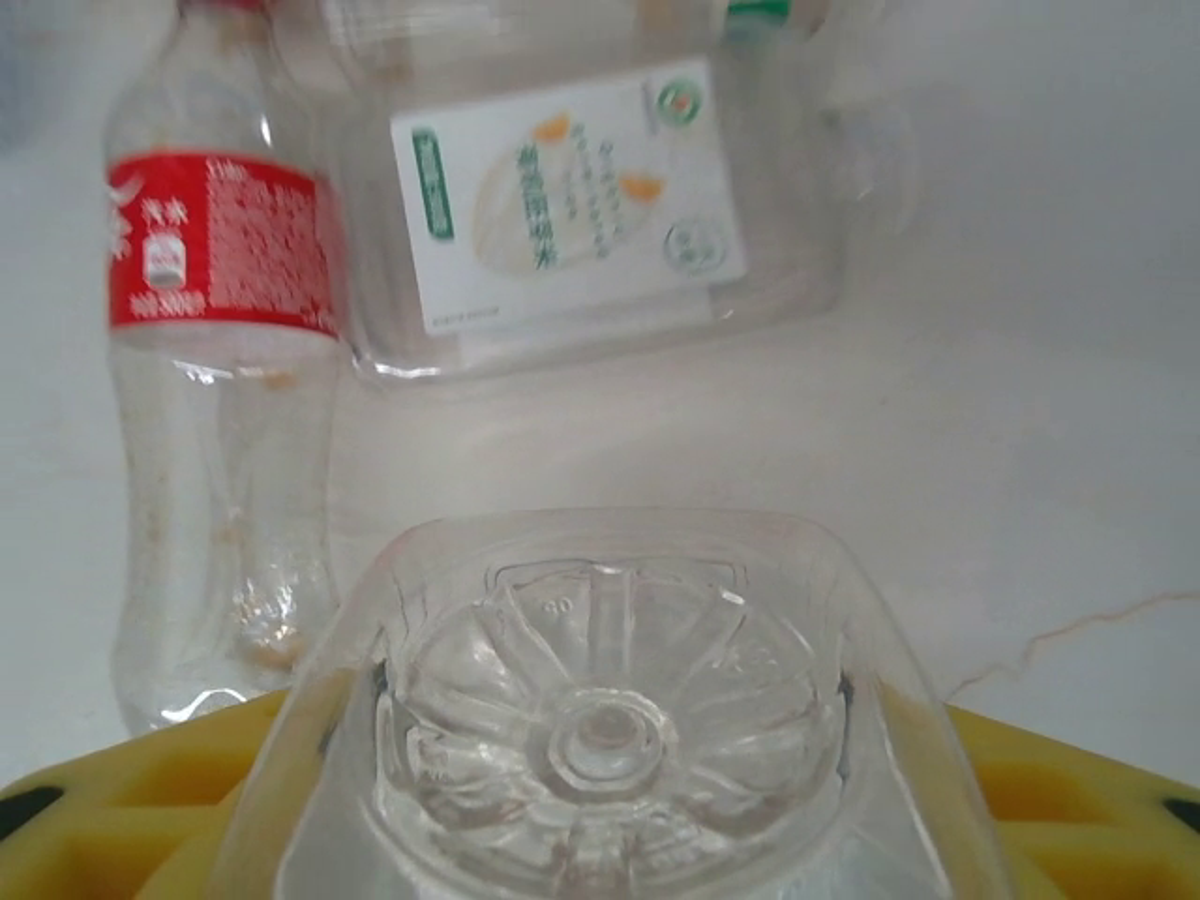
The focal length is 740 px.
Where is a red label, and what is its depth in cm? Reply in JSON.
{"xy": [218, 242], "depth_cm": 18.9}
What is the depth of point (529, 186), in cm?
19.6
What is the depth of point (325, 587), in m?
0.246
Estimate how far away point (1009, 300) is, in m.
0.241
